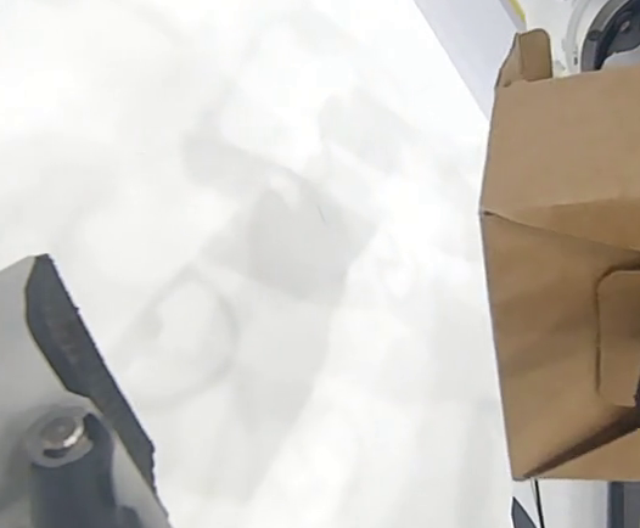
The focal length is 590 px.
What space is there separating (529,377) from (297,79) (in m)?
0.359

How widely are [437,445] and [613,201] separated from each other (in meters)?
0.368

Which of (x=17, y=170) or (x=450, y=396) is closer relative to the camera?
(x=17, y=170)

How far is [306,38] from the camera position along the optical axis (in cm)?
46.4

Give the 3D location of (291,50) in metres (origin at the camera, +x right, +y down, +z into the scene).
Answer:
(-0.021, -0.160, 0.445)

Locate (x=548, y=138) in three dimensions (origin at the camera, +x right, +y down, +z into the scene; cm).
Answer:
(5.1, -2.8, 12.5)

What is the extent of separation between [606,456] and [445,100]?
0.540 m

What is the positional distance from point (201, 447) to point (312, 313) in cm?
11.6

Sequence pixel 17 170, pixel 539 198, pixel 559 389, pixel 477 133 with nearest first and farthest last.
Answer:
pixel 539 198, pixel 559 389, pixel 17 170, pixel 477 133

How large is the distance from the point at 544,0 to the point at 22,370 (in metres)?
0.311

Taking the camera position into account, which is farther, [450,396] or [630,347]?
[450,396]

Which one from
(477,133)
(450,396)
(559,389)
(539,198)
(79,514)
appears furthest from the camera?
(477,133)

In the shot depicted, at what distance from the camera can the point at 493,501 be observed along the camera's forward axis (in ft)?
1.530

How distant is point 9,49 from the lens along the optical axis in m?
0.287

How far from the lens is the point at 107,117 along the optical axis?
31.4 centimetres

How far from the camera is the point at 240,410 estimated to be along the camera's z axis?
1.040 feet

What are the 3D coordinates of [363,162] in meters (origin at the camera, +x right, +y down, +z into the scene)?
(0.035, -0.082, 0.471)

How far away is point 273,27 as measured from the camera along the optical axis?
0.438 metres

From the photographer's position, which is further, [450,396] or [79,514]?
[450,396]

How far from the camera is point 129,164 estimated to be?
0.315 m

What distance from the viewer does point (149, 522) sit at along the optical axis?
0.253 ft

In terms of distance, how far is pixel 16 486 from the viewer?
0.263ft

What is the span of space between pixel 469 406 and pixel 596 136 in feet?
1.309
